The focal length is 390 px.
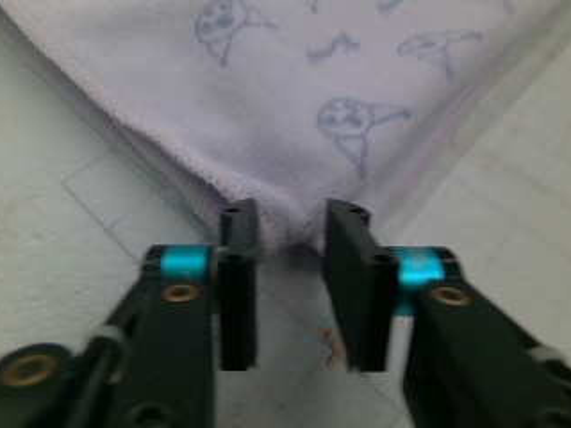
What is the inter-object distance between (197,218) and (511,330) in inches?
2.99

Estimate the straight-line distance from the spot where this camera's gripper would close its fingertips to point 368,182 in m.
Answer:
0.031

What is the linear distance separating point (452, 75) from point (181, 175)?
0.119 metres

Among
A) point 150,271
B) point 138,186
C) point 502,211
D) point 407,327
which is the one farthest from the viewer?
point 502,211

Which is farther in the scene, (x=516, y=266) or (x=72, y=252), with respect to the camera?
(x=516, y=266)

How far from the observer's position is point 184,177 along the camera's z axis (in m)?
0.108

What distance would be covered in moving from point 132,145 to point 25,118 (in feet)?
0.155

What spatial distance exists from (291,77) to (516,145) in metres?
0.094

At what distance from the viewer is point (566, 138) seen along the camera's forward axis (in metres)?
0.167

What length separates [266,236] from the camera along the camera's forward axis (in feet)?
0.318

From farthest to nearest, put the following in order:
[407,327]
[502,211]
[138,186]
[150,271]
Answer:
1. [502,211]
2. [138,186]
3. [407,327]
4. [150,271]

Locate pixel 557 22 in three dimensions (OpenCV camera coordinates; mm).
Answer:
(139, -99, 210)

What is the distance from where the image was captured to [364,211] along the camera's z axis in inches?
3.67

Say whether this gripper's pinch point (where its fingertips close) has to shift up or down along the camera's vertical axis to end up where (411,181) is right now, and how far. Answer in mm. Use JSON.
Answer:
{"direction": "up", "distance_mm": 19}

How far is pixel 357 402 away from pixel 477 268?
5.9 cm

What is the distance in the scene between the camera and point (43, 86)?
13.6 cm

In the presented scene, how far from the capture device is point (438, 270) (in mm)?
79

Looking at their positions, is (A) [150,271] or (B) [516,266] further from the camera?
(B) [516,266]

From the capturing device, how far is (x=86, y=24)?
0.138 m

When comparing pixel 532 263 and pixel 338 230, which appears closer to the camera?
pixel 338 230

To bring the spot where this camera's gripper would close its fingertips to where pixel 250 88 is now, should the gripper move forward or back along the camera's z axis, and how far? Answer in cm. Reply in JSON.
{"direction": "forward", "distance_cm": 2.4}

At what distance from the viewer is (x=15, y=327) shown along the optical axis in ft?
0.321

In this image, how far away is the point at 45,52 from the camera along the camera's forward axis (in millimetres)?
126

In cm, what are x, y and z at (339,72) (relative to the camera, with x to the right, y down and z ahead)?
(2.1, -5.5, 15.2)

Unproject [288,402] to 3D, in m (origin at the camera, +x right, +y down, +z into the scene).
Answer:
(0.001, 0.049, 0.101)

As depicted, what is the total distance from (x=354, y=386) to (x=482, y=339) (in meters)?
0.053

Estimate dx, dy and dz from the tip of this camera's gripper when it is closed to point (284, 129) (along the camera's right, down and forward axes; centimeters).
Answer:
(-0.1, -3.5, 1.2)
